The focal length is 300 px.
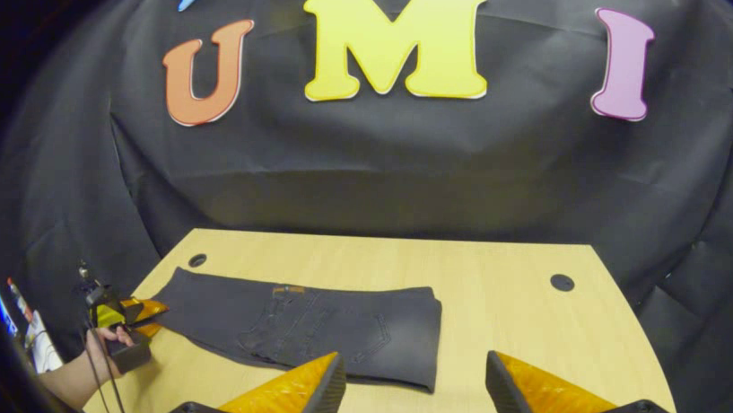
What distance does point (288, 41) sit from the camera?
510mm

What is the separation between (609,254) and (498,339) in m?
0.456

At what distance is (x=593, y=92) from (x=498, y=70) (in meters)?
0.196

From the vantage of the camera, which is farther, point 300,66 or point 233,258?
point 233,258

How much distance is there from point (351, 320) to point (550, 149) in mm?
513

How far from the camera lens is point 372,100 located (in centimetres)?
53.1

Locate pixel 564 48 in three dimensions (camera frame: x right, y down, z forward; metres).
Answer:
(0.341, -0.359, 0.364)

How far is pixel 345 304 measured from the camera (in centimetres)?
45.0

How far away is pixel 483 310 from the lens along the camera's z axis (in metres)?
0.440

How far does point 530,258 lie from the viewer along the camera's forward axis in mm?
551

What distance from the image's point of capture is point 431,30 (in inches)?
17.03

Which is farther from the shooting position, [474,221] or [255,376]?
[474,221]

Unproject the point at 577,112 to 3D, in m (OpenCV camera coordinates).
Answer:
(0.388, -0.224, 0.417)

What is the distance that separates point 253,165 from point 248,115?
0.141m

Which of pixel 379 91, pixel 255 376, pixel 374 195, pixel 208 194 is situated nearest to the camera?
pixel 255 376

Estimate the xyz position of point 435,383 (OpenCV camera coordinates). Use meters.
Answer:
(0.088, 0.279, 0.321)

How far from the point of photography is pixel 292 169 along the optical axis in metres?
0.649

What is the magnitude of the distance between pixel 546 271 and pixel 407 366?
384 millimetres

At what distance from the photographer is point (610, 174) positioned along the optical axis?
0.449m

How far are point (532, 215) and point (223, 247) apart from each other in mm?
787

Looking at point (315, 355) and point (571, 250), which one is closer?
point (315, 355)

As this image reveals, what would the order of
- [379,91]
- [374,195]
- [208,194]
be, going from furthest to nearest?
[208,194] → [374,195] → [379,91]

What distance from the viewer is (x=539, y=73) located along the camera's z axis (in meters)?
0.409
